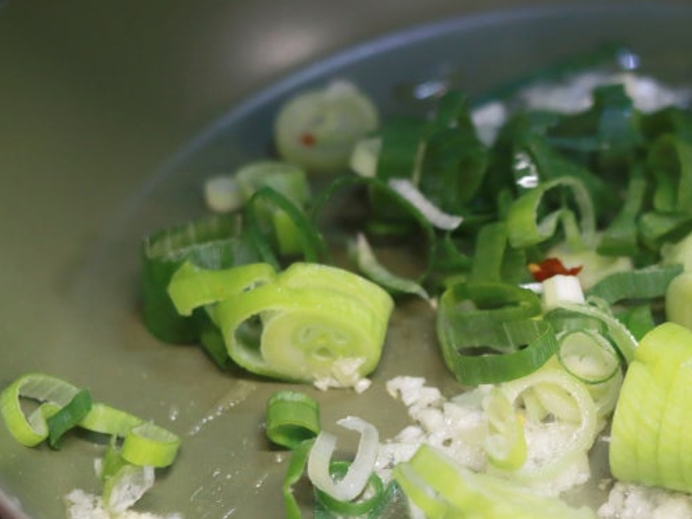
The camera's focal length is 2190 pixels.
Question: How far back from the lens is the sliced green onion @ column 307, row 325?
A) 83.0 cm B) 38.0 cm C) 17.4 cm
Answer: B) 38.0 cm

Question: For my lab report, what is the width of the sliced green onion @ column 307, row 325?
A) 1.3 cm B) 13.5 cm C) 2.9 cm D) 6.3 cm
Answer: C) 2.9 cm

